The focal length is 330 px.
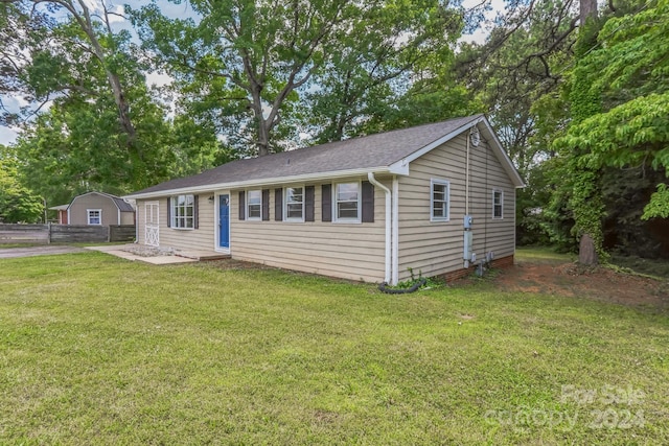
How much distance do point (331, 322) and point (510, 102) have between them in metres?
15.1

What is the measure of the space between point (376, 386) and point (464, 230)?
6466mm

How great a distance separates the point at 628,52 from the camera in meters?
5.36

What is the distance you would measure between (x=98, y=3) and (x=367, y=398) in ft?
74.2

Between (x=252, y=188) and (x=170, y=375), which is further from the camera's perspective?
(x=252, y=188)

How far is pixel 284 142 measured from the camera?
21375mm

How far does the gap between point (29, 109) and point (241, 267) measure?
16.9 m

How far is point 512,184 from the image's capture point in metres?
11.1

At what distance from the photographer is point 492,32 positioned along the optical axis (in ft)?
41.0

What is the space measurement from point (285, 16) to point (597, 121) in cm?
1722

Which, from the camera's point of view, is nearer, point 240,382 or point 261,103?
point 240,382

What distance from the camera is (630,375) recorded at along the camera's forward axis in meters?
3.06

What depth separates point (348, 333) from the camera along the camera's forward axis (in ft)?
13.2

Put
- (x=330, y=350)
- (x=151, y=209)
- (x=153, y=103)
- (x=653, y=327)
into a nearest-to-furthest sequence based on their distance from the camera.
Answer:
(x=330, y=350)
(x=653, y=327)
(x=151, y=209)
(x=153, y=103)

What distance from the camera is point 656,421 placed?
2.40 metres

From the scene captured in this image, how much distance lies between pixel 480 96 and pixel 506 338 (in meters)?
14.8

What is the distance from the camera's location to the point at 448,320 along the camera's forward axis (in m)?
4.61

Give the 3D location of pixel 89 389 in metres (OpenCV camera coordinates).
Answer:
(-1.99, 1.35, 2.70)

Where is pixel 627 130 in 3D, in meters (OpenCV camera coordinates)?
(4.13, -1.31, 4.67)

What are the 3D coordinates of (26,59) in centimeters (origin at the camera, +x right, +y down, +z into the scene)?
(-1510, -805, 1628)

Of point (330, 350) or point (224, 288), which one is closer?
point (330, 350)

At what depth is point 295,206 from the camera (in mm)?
8375

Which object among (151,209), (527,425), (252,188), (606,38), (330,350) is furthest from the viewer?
(151,209)
